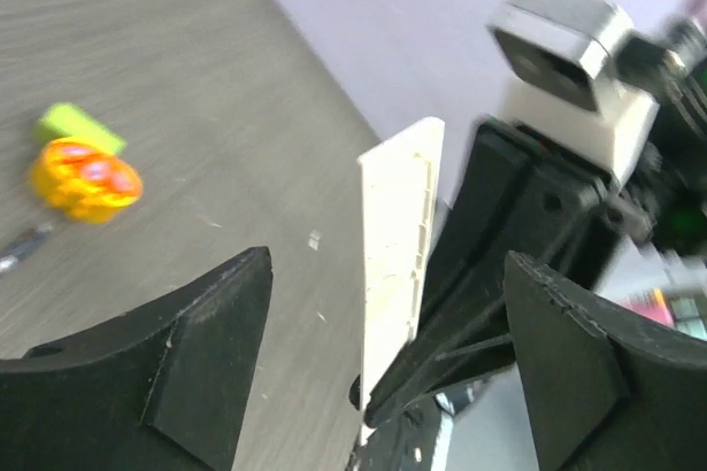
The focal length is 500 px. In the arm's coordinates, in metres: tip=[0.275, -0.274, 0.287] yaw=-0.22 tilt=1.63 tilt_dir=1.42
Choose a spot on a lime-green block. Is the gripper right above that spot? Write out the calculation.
Lime-green block: pixel (63, 121)
Going straight down, the gripper lands at: (383, 257)
Error right in the picture ≈ -0.088 m
Error up in the picture ≈ 0.201 m
Picture right, in the arm's axes = (cos(yaw), sin(yaw)) = (cos(-0.22), sin(-0.22)) = (0.976, -0.218)
Picture up, in the arm's axes = (-sin(yaw), cos(yaw)) = (0.218, 0.976)
Move = error right × picture right + error up × picture up = -0.088 × (0.976, -0.218) + 0.201 × (0.218, 0.976) = (-0.042, 0.215) m
New position = tip + move = (0.275, -0.274) + (-0.042, 0.215) = (0.233, -0.059) m
Distance to move = √((-0.042)² + 0.215²) = 0.219 m
Lined up (within 0.02 m)? 0.219 ≥ 0.02, so no
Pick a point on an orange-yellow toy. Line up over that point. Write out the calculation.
Orange-yellow toy: pixel (84, 183)
Going straight down, the gripper lands at: (383, 257)
Error right in the picture ≈ -0.056 m
Error up in the picture ≈ 0.157 m
Picture right, in the arm's axes = (cos(yaw), sin(yaw)) = (cos(-0.22), sin(-0.22)) = (0.976, -0.218)
Picture up, in the arm's axes = (-sin(yaw), cos(yaw)) = (0.218, 0.976)
Move = error right × picture right + error up × picture up = -0.056 × (0.976, -0.218) + 0.157 × (0.218, 0.976) = (-0.020, 0.165) m
New position = tip + move = (0.275, -0.274) + (-0.020, 0.165) = (0.255, -0.109) m
Distance to move = √((-0.020)² + 0.165²) = 0.166 m
Lined up already (within 0.02 m)? 0.166 ≥ 0.02, so no
